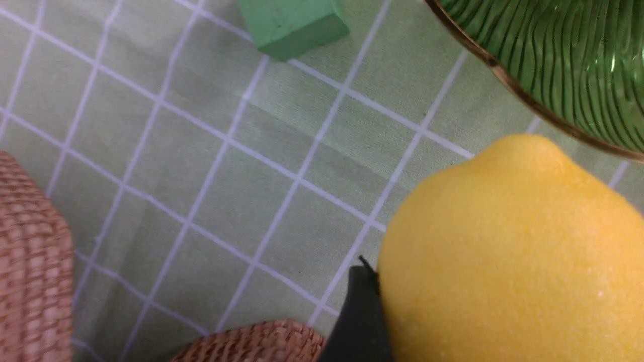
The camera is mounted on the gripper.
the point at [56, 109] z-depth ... 10.0 inches
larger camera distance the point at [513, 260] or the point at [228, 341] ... the point at [228, 341]
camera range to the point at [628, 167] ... 7.3 inches
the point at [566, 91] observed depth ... 6.6 inches
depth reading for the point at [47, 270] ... 6.9 inches
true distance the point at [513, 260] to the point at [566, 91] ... 4.2 inches
